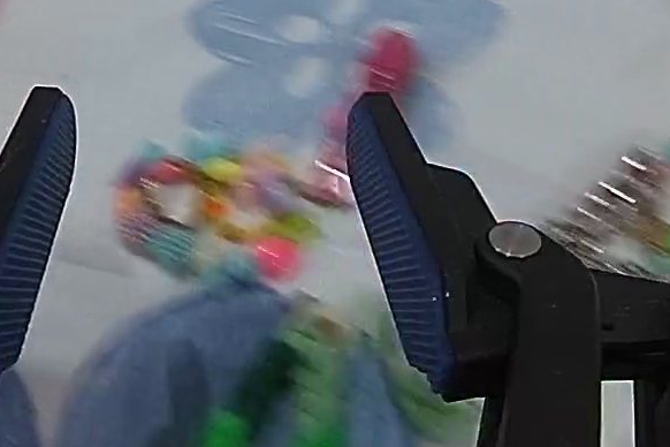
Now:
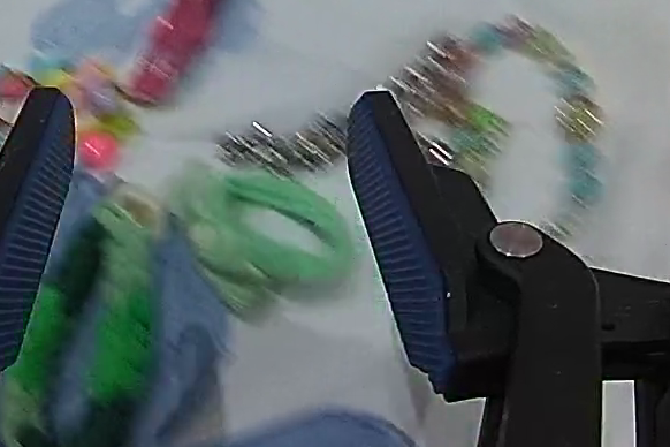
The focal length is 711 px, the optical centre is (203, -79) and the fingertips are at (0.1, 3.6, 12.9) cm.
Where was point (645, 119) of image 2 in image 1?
out of view
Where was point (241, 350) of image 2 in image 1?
out of view
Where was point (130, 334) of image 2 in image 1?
out of view
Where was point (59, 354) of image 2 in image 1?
out of view
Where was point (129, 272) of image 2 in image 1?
[324, 401]
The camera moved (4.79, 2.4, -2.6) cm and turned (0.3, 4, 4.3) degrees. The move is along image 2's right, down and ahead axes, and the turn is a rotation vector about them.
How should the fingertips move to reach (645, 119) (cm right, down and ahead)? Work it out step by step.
Match in image 1: out of view, so can't triangulate
Depth by eye ≈ 16.0 cm
Right of the camera ≈ 11.9 cm
Down from the camera ≈ 5.3 cm
From the fingertips = (right, down, depth) - fingertips = (11.9, 5.3, 16.0) - (0.1, 3.6, 12.9) = (11.8, 1.7, 3.1) cm
If I closed now, would that point be between the fingertips? no
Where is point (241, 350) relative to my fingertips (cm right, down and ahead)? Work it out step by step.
Match in image 1: out of view, so can't triangulate
Depth by eye ≈ 15.7 cm
Right of the camera ≈ 1.0 cm
Down from the camera ≈ 10.9 cm
From the fingertips = (right, down, depth) - fingertips = (1.0, 10.9, 15.7) - (0.1, 3.6, 12.9) = (0.9, 7.3, 2.8) cm
If I closed now, would that point be between the fingertips? no
